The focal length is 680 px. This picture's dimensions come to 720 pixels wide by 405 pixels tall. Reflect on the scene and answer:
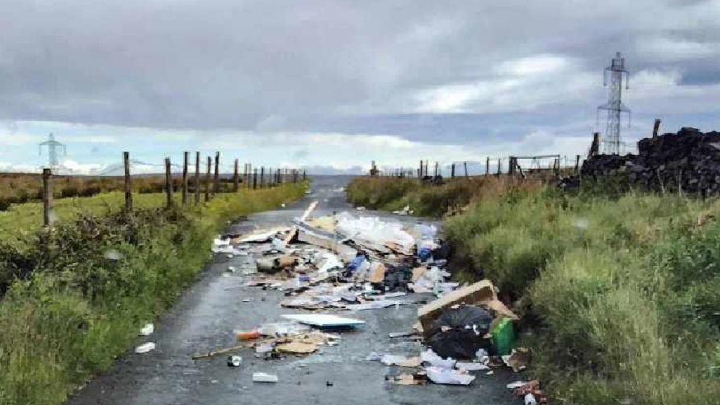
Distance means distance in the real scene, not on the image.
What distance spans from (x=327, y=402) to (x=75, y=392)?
2222 mm

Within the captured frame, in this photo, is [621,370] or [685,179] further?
[685,179]

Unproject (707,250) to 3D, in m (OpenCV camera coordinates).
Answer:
(3.63, 0.50, 7.16)

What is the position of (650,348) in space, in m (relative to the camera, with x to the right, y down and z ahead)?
(2.15, 1.08, 5.06)

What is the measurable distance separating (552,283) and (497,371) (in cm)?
111

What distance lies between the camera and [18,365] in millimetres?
5383

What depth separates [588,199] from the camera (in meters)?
14.9

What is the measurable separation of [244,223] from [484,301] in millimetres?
13943

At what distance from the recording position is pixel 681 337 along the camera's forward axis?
5.42 m

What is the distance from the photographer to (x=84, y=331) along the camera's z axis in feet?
22.3

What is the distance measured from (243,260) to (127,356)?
23.5 ft

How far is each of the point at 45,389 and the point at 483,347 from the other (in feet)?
13.9

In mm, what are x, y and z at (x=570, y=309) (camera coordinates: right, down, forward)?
(1985, 1010, 6459)

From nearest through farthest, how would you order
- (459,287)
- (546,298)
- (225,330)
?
(546,298), (225,330), (459,287)

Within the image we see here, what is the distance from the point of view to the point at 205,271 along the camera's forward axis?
13.0 meters

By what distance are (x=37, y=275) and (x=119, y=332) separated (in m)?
1.05

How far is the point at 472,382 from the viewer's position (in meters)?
6.38

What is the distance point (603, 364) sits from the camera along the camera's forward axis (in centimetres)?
551

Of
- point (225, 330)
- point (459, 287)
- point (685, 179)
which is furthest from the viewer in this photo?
point (685, 179)

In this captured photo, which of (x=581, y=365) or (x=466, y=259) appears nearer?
(x=581, y=365)

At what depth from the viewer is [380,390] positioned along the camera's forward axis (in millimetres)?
6158

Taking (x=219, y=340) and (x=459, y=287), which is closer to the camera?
(x=219, y=340)

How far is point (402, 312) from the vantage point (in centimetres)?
951
